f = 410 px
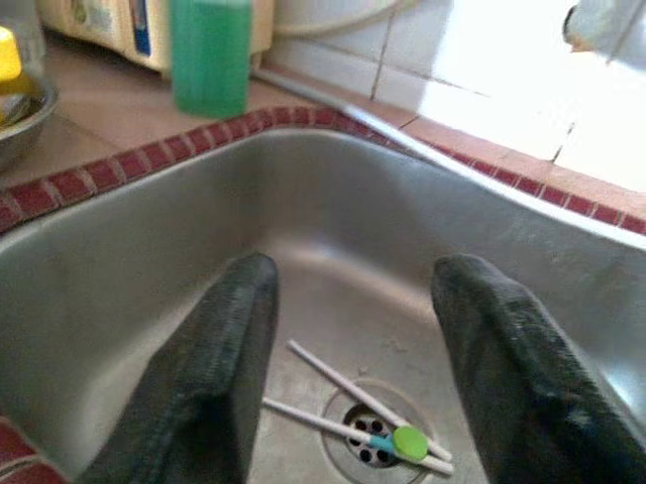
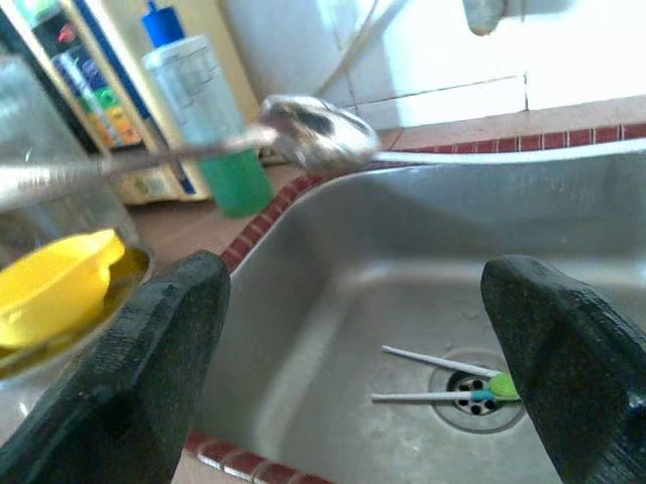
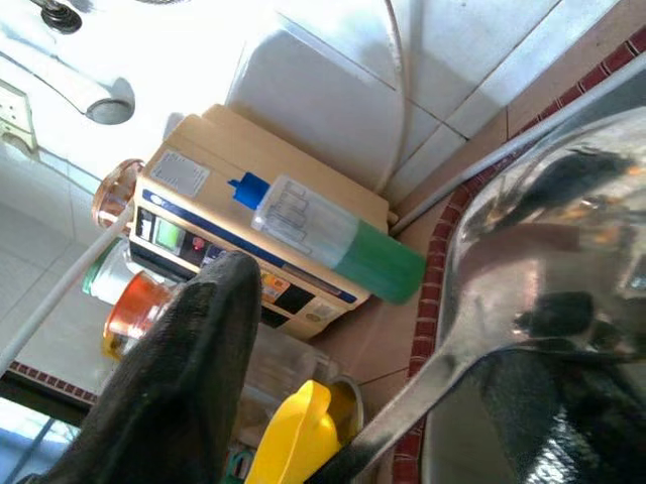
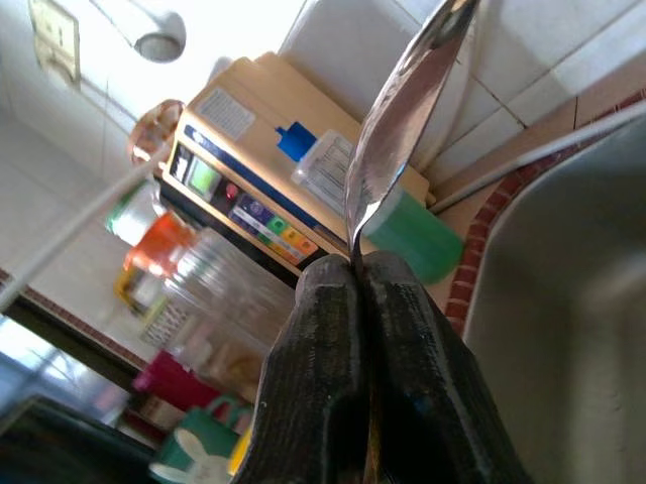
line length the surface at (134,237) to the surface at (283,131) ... 0.377 metres.
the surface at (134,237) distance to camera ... 0.617 metres.
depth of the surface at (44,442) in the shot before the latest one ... 0.803 metres.
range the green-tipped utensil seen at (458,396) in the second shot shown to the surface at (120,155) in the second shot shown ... 0.428 metres.
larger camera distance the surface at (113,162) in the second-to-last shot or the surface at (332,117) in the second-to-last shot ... The surface at (113,162) in the second-to-last shot.
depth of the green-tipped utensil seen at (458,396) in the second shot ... 0.355 metres.
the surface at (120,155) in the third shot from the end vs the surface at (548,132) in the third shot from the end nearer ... The surface at (548,132) in the third shot from the end.
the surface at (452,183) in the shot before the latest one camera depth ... 0.414 metres.
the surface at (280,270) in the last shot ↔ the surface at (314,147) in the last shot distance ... 0.190 metres.
